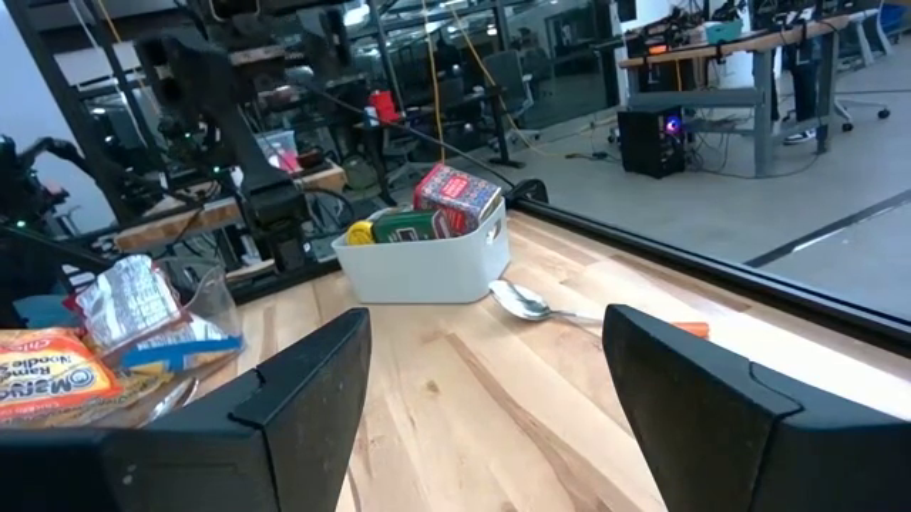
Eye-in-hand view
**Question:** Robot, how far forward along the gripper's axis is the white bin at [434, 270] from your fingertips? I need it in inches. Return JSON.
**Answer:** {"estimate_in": 15.0}

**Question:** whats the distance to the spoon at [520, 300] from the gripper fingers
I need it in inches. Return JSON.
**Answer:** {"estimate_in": 14.5}

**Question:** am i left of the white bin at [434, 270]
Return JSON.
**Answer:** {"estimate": false}

